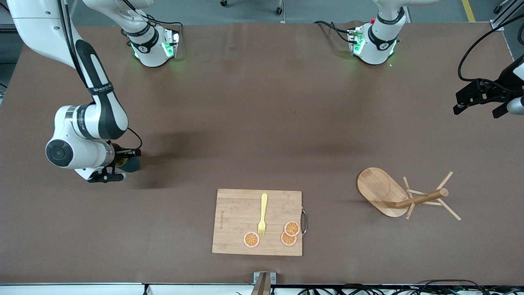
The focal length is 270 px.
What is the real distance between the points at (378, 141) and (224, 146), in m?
0.65
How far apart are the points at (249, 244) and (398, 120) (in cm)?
81.8
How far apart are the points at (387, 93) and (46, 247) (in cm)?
151.6
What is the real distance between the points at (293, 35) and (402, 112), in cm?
62.7
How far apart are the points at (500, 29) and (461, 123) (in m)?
0.61
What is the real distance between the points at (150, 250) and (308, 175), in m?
0.67
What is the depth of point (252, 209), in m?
1.03
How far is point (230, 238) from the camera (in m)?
1.00
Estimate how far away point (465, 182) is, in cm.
106.9
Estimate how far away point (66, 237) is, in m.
1.02
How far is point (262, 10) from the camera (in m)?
2.47
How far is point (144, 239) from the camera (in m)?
1.02
